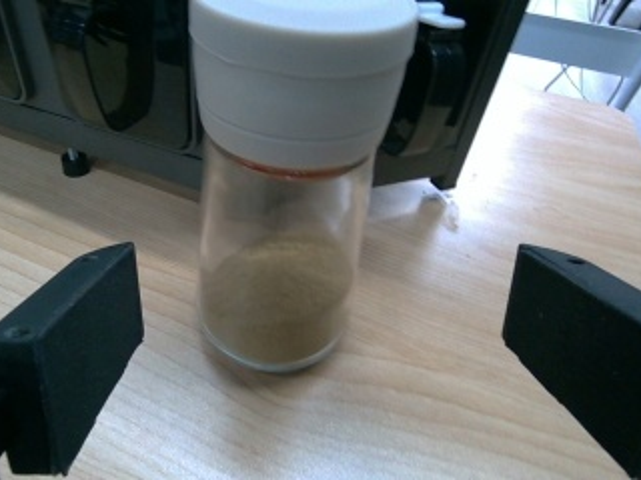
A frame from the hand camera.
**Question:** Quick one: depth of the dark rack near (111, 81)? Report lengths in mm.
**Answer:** about 182 millimetres

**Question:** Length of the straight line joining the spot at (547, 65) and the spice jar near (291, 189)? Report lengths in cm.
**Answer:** about 253.8 centimetres

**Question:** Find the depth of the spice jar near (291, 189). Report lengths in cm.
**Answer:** about 12.1 centimetres

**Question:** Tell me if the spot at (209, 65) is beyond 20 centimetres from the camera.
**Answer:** no

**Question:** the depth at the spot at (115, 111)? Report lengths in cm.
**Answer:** about 19.1 centimetres

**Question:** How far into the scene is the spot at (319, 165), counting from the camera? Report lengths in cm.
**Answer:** about 11.3 centimetres

